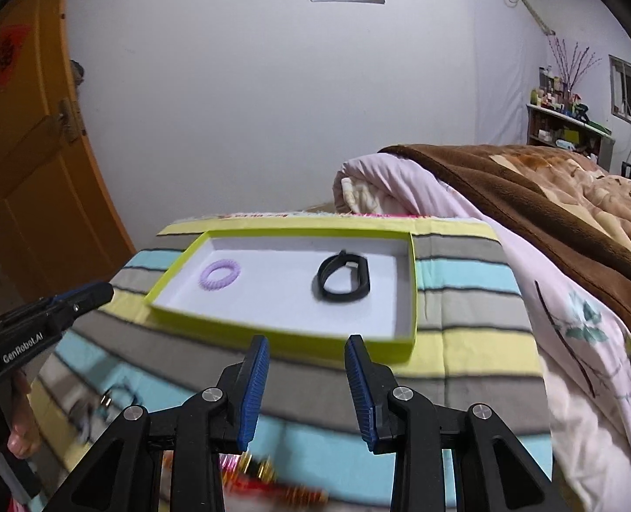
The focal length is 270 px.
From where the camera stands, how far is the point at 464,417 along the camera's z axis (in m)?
0.065

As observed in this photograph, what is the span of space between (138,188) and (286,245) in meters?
1.182

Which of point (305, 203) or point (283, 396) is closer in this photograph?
point (283, 396)

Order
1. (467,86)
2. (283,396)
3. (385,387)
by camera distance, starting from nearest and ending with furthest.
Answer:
(385,387) → (283,396) → (467,86)

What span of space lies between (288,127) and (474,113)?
4.020 ft

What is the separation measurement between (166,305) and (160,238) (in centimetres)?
22.3

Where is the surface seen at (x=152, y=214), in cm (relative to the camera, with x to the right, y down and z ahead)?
(-83.9, -23.2, 120.2)

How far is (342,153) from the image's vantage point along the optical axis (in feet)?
4.325

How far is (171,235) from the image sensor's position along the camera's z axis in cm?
45.9

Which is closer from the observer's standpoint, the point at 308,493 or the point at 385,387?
the point at 385,387

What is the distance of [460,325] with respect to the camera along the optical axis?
0.217 m

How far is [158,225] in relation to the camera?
1.242 metres

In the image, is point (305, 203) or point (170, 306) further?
point (305, 203)

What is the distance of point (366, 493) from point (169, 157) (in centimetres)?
135.9

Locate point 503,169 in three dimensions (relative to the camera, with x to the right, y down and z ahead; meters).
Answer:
(0.457, -0.219, 0.514)

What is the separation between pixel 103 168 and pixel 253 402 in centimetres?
146.2

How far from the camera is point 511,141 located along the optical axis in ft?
5.067

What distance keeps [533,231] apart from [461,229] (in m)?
0.228

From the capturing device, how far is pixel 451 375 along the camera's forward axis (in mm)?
181

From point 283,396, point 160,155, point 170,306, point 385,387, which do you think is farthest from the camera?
point 160,155

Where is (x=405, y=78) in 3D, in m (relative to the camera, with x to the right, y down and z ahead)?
(0.486, -0.957, 1.158)

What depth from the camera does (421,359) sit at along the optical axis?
0.201 metres

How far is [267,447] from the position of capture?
0.518ft
